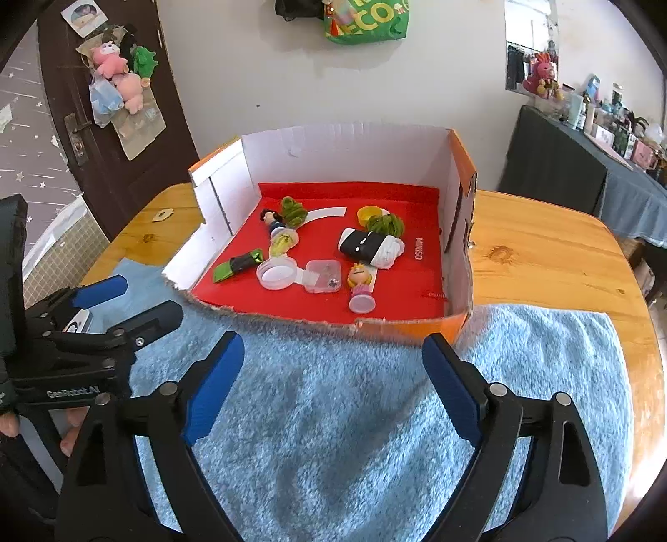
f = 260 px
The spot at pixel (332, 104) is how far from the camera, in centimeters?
105.8 centimeters
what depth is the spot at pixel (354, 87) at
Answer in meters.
0.970 meters
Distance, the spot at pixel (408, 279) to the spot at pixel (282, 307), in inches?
4.7 inches
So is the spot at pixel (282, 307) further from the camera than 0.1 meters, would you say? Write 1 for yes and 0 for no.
1
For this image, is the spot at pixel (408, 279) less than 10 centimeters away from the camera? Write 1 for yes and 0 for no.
0
